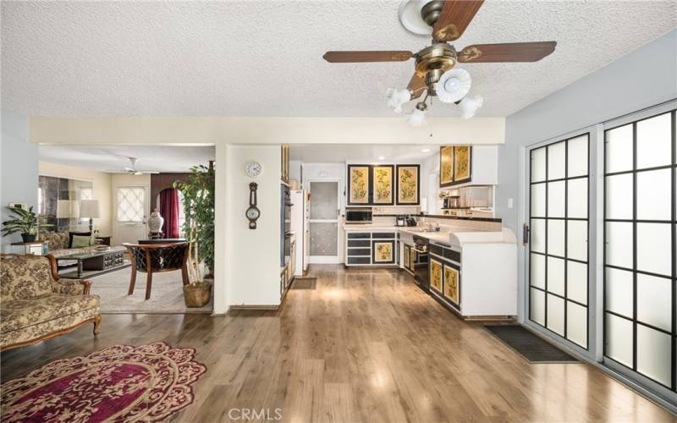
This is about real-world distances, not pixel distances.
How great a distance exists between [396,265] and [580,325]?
12.9 ft

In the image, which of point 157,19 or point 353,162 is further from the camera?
point 353,162

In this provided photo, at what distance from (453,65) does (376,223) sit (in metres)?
5.40

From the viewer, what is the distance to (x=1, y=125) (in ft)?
10.8

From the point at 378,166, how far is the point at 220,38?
5.06m

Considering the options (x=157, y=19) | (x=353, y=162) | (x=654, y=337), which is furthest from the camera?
(x=353, y=162)

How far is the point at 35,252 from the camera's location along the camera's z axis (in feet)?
11.2

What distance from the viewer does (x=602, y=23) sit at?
5.93ft

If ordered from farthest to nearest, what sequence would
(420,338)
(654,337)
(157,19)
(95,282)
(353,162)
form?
1. (353,162)
2. (95,282)
3. (420,338)
4. (654,337)
5. (157,19)

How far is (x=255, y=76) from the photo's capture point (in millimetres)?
2514

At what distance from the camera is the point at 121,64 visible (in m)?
2.30

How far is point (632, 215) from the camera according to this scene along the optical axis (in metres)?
2.22

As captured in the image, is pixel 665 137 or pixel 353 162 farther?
pixel 353 162

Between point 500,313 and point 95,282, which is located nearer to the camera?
point 500,313

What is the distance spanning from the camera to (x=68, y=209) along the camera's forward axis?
283 inches

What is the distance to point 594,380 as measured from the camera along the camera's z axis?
7.33 feet

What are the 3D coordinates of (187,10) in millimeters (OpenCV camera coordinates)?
(-874, -1163, 1671)

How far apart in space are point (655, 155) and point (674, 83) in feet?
1.56

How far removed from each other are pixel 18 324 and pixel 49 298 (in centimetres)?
49

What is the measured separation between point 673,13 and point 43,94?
511cm

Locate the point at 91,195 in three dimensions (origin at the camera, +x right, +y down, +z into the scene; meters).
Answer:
(-6.82, -0.46, 7.98)

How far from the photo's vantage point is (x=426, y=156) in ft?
20.1

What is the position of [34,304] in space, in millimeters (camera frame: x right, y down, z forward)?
(-2821, 859, 2678)
